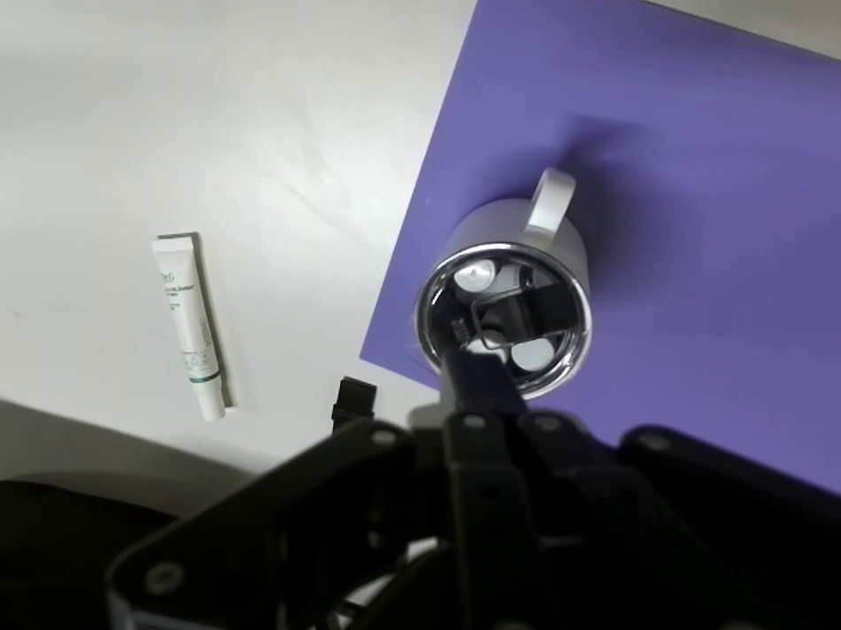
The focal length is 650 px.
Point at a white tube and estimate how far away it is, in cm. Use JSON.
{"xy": [191, 316], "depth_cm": 47.7}
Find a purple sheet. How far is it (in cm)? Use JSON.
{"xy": [726, 293], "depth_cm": 37.7}
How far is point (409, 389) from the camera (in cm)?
46.5
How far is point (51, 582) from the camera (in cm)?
47.7
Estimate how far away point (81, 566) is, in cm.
49.7
